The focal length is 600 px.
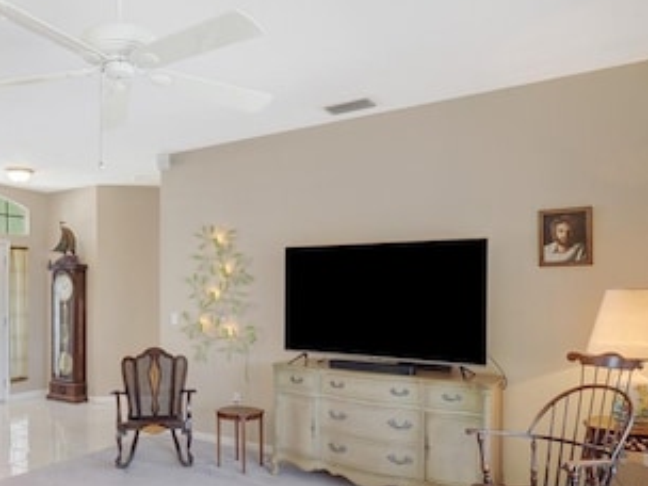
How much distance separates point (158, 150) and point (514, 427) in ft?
11.8

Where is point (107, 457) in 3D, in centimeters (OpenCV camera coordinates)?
(-173, 172, 438)

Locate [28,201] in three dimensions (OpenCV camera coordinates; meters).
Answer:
(-3.72, -0.55, 6.98)

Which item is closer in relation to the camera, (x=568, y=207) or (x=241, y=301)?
(x=568, y=207)

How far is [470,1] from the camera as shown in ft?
10.1

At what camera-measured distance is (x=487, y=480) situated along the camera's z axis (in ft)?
10.5

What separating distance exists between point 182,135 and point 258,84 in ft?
4.34

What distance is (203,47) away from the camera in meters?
2.21

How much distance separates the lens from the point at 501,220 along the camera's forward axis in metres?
4.28

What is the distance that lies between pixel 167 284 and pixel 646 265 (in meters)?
3.61

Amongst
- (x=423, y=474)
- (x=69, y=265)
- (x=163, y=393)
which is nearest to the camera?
(x=423, y=474)

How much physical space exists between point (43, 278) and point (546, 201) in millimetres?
5735

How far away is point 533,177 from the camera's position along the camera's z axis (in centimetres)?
422

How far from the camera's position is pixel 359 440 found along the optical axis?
13.3ft

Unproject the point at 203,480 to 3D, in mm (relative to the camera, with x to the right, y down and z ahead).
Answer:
(-857, 1690, 4003)

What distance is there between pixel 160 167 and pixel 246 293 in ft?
4.91

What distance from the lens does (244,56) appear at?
3.41m

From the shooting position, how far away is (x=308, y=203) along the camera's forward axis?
16.1ft

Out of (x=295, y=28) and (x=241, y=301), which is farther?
(x=241, y=301)

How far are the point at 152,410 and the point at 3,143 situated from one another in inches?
104

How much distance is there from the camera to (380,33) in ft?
10.9

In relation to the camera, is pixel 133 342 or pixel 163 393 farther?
pixel 133 342

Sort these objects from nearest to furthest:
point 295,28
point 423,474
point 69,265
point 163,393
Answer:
point 295,28 → point 423,474 → point 163,393 → point 69,265
